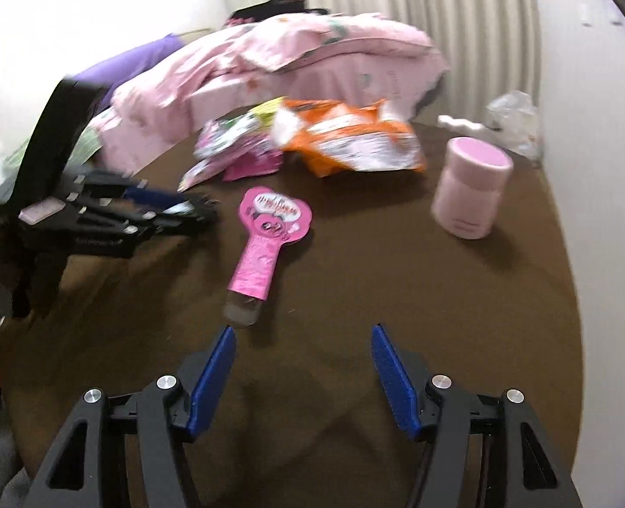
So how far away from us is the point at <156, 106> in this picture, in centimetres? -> 55.1 cm
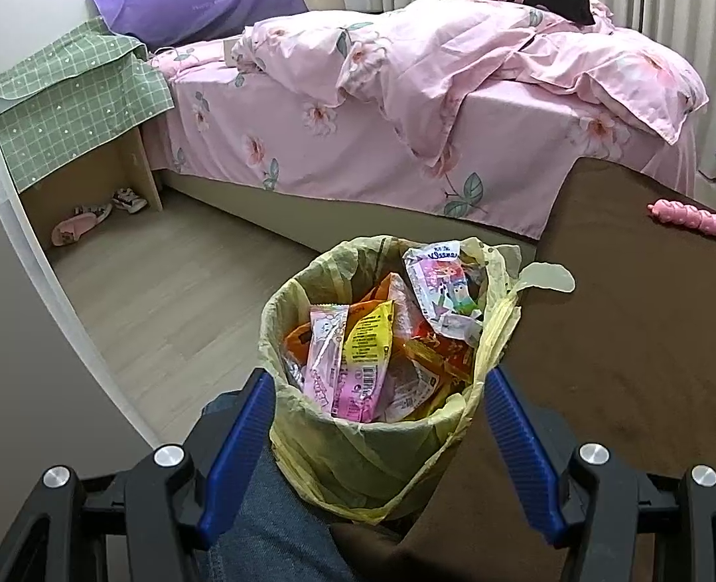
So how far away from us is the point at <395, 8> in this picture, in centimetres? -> 229.1 cm
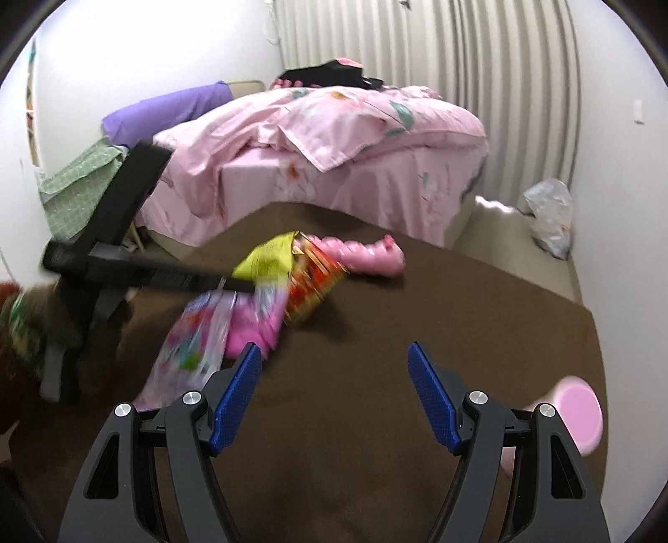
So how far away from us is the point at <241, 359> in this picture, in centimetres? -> 10.0 cm
